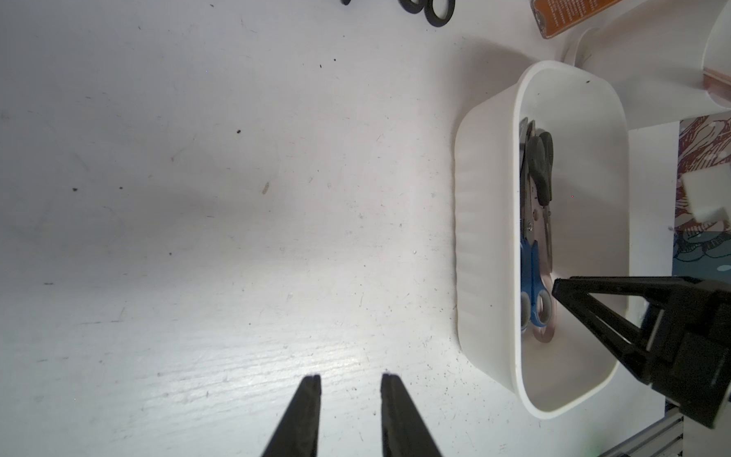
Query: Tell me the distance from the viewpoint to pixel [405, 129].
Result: Roughly 22.4 cm from the viewpoint.
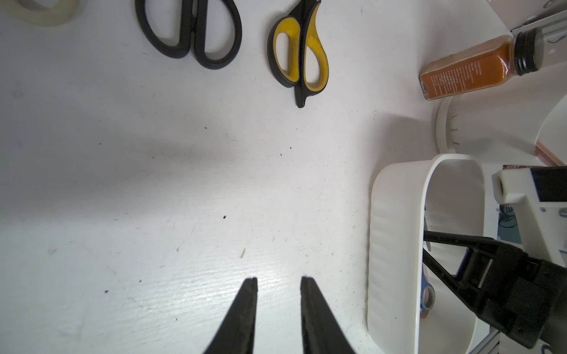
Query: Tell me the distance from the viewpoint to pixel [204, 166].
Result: Roughly 15.3 cm from the viewpoint.
